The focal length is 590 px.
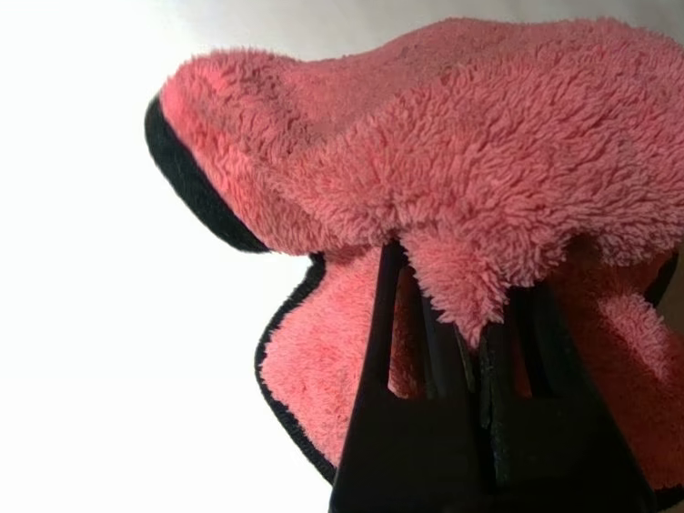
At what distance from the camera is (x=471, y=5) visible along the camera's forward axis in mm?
251

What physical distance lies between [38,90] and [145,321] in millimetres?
147

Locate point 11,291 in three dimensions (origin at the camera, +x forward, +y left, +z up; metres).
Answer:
(0.317, 0.166, -0.017)

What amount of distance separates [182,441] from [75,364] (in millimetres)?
69

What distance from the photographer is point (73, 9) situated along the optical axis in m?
0.333

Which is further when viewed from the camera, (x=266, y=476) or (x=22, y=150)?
(x=22, y=150)

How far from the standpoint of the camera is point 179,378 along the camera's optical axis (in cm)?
27.5

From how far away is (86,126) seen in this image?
1.038 feet

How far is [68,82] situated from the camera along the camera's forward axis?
1.068 ft

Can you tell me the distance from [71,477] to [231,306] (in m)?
0.111

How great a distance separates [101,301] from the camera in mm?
296

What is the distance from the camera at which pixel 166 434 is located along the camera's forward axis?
27.3 cm

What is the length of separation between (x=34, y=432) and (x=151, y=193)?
127 mm

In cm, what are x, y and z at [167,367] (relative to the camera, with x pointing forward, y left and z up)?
(27.8, 7.8, -5.1)

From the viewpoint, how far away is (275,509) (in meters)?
0.250

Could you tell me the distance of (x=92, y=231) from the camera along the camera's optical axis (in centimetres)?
30.5

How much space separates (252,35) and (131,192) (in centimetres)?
9.7

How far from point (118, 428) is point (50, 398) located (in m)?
0.042

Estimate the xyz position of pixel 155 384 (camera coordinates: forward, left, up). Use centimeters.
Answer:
(27.9, 8.4, -5.8)
